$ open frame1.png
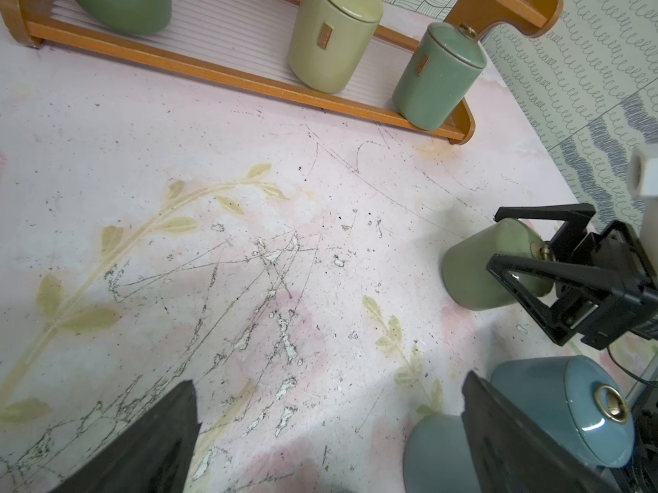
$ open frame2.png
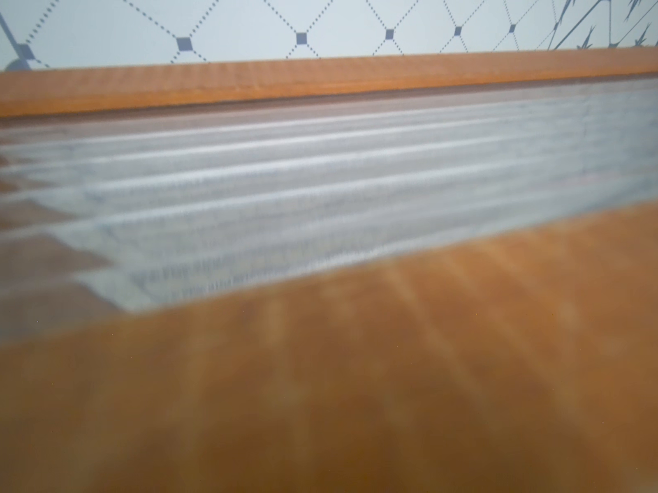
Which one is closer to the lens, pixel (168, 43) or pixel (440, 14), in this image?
pixel (168, 43)
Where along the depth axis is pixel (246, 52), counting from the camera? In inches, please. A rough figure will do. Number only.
7
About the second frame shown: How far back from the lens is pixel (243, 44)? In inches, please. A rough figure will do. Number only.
7
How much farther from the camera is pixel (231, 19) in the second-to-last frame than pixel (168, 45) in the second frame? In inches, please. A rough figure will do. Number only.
6
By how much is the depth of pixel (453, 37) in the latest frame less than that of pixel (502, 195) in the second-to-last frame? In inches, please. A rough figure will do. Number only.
8
